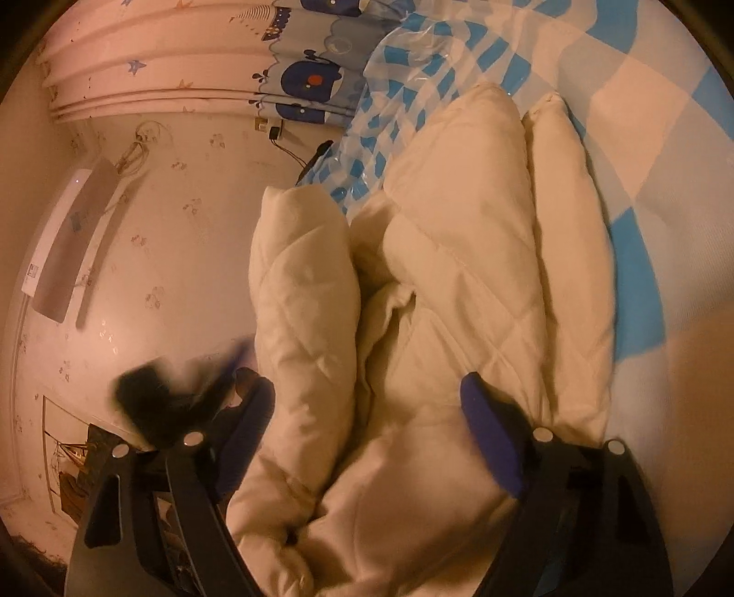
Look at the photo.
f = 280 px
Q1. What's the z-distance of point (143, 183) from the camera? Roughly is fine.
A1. 119 centimeters.

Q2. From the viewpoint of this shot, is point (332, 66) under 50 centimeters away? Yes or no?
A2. No

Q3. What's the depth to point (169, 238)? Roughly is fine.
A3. 118 centimeters from the camera.

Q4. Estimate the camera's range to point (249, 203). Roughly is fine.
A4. That's 136 centimeters.

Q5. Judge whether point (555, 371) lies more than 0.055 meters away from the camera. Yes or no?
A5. Yes

